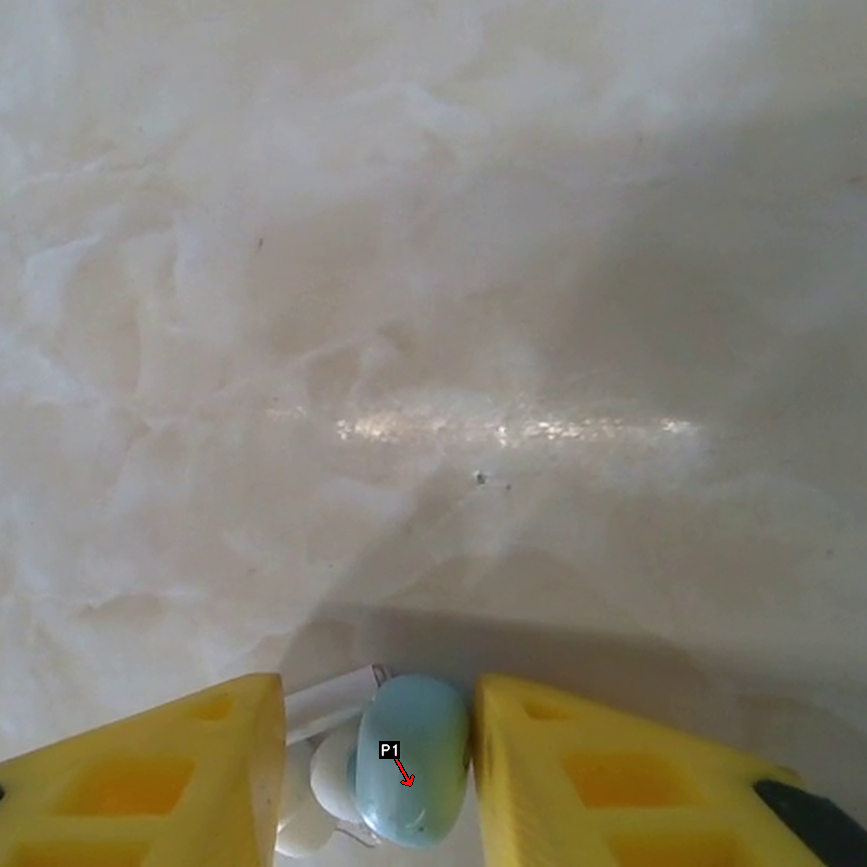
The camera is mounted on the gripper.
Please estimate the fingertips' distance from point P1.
I estimate 10 millimetres.
